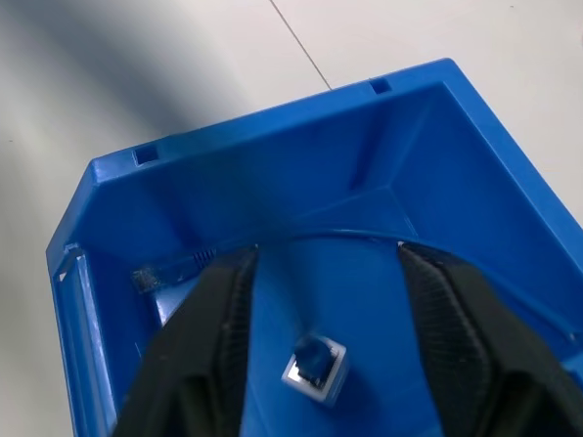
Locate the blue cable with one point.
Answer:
(343, 236)

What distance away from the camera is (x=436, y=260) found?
81mm

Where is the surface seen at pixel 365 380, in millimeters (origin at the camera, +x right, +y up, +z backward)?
(37, -82, -193)

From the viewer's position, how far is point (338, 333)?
20.5 cm

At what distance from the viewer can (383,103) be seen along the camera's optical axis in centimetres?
16.3

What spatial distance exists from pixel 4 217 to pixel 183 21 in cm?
19.7

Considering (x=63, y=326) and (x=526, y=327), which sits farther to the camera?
(x=63, y=326)

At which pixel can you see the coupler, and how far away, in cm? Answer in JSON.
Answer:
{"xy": [314, 369], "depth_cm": 17.8}

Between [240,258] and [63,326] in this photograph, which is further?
[63,326]

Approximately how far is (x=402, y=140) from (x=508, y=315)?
0.146 metres

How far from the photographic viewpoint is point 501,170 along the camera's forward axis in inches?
6.03

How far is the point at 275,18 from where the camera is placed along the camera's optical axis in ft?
1.034

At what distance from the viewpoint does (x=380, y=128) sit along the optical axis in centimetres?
18.0

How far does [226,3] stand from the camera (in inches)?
12.55

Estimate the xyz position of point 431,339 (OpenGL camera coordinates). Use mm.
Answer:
(30, -26, -80)

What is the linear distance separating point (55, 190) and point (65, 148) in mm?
33

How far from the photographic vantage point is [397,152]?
210 millimetres

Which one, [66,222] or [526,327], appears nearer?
[526,327]

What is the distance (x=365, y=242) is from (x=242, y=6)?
22.7 cm
